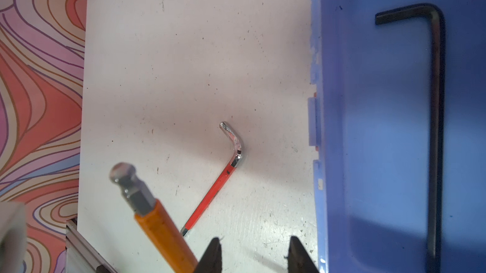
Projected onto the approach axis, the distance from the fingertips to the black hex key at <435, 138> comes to 78 mm.
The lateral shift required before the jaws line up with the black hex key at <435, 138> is 145 mm right.
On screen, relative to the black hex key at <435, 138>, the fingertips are lower.
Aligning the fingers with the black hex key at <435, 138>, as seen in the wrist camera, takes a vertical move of 10 mm up.
